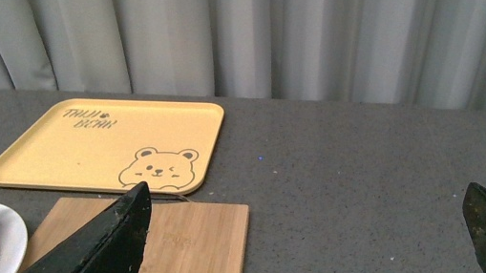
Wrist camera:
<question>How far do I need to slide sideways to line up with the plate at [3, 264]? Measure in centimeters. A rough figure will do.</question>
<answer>Left 28 cm</answer>
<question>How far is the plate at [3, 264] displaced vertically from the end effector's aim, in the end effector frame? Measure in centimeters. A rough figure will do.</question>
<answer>Down 27 cm</answer>
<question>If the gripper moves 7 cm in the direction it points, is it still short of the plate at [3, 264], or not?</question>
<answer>Yes</answer>
